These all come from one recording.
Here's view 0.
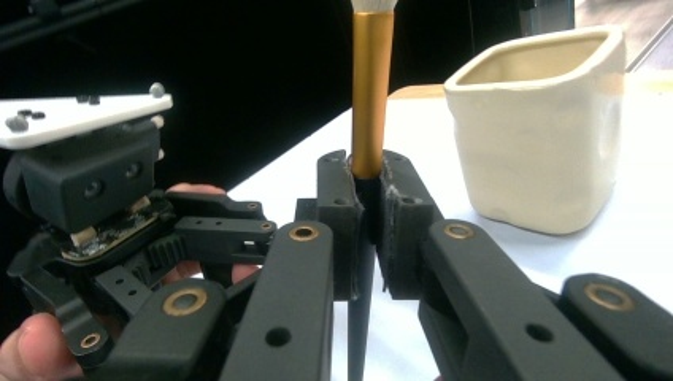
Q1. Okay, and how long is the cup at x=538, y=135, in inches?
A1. 5.2 inches

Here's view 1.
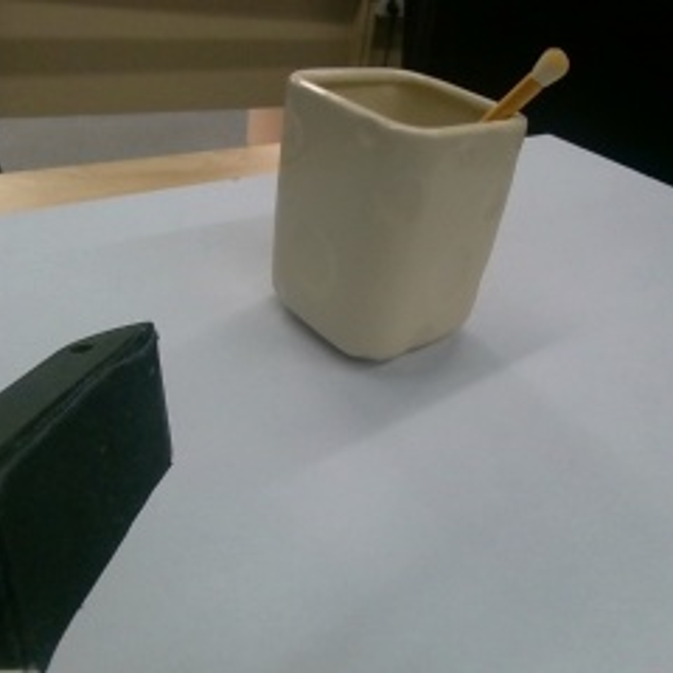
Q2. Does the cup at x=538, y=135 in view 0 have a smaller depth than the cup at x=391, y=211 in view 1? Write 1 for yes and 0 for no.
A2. 1

